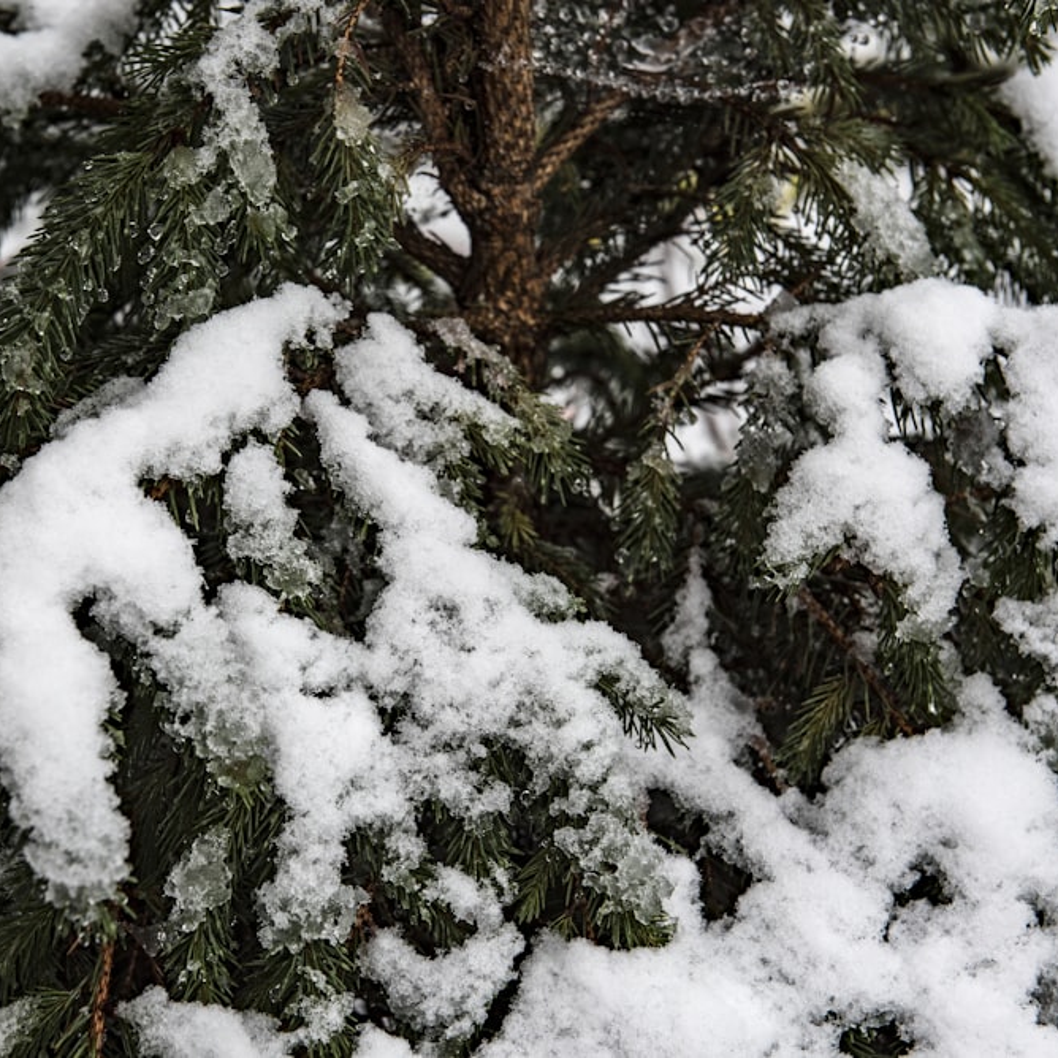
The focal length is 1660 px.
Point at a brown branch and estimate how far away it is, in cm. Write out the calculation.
Position in the image: (662, 315)
Edge pixels: (556, 312), (764, 319)
Span in the image = √((764 − 556)² + (319 − 312)²) = 208 px
Actual span ≈ 8.5 cm
Depth = focal length × actual span ÷ span in the image = 1660 × 8.5 ÷ 208 = 67.8 cm
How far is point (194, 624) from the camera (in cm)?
53.5
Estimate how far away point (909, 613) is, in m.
0.585
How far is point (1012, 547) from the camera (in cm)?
60.0
